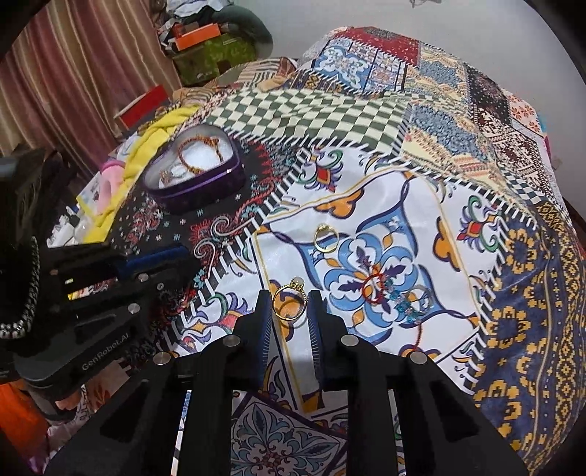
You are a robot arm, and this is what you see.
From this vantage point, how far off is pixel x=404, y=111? About 20.8 centimeters
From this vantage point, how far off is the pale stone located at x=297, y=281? About 14.9 centimeters
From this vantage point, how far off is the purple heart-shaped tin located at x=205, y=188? About 18.5 centimeters
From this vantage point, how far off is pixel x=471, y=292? About 12.5 centimeters
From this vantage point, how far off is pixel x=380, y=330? About 12.5 centimeters
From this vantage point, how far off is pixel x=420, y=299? About 13.3 centimeters
